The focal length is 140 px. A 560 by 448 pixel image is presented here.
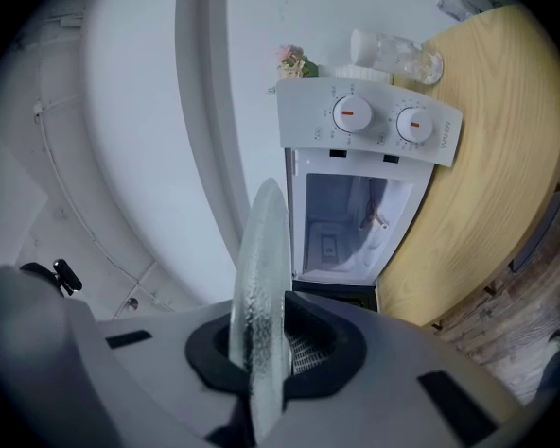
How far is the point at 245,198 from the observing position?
2.777 feet

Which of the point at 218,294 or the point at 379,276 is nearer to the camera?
the point at 379,276

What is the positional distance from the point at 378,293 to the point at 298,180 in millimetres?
363

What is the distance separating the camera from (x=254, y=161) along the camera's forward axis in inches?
26.71

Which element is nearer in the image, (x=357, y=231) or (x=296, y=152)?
(x=296, y=152)

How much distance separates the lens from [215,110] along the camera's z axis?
1.803 feet

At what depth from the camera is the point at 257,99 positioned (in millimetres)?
491

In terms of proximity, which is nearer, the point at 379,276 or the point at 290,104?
the point at 290,104

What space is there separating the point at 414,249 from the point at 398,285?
0.095 metres

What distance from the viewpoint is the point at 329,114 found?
0.124 meters

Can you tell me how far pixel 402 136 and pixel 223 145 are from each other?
0.762 metres

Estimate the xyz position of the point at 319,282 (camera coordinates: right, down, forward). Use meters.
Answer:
(0.109, 0.163, 0.374)

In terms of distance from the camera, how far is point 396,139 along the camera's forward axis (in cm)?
11.8

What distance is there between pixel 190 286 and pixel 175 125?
229.1 cm

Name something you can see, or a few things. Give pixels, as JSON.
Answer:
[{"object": "glass", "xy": [261, 289]}]

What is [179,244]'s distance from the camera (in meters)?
1.146

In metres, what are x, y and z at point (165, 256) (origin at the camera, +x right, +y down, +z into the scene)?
(-1.447, 0.406, 1.499)

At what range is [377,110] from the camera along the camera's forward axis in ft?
0.339
